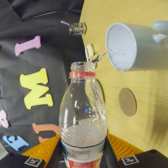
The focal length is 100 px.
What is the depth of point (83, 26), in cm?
49.0
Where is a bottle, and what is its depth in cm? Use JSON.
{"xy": [83, 118], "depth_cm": 10.2}
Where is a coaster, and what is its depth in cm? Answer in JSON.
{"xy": [128, 102], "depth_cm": 33.8}
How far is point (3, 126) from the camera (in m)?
0.857
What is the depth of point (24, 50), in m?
0.725
